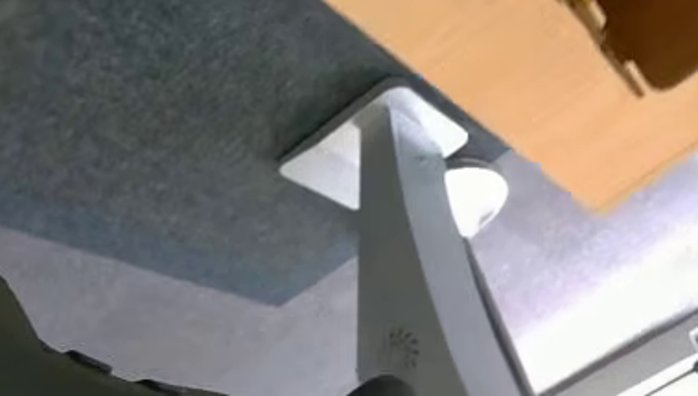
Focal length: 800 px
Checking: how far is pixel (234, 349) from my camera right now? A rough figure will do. That's 8ft.
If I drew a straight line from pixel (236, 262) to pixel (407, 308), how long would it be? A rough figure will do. Just about 2ft.
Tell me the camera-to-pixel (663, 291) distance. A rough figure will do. The camera is 9ft from pixel (663, 291).
